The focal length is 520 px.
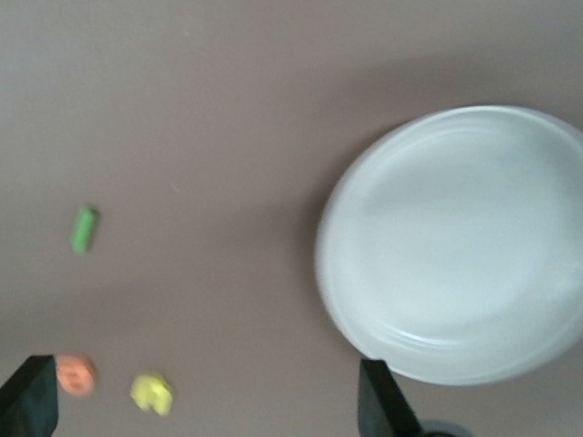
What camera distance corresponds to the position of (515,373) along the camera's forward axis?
41.4 centimetres

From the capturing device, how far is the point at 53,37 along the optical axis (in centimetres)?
31.1

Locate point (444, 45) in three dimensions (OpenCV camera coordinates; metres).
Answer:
(0.097, -0.111, 0.331)

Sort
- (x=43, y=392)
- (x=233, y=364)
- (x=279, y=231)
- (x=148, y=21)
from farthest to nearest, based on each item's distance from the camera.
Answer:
(x=233, y=364)
(x=279, y=231)
(x=148, y=21)
(x=43, y=392)

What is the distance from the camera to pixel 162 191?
34.9 cm

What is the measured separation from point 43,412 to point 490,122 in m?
0.297

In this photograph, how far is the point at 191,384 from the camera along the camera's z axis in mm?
399

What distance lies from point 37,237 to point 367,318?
0.242 meters

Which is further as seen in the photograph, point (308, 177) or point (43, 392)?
point (308, 177)

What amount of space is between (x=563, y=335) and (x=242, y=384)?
0.232m

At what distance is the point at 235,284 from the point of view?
0.375 meters

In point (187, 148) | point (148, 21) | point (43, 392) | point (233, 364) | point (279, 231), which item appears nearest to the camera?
point (43, 392)

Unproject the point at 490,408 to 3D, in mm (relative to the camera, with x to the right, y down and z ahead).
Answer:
(154, 147, 423)

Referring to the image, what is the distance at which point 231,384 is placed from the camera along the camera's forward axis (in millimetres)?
401

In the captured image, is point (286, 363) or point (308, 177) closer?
point (308, 177)

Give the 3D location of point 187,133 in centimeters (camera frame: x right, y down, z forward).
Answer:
(-7.0, -5.7, 33.7)

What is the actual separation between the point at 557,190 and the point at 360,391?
0.269 meters

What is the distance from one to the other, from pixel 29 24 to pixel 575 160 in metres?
0.360

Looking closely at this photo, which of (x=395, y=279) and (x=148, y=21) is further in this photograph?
(x=395, y=279)

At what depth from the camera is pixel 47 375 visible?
5.43 inches

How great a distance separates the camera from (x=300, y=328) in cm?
38.9

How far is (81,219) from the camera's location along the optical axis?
344mm

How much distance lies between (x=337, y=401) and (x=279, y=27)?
0.282 metres
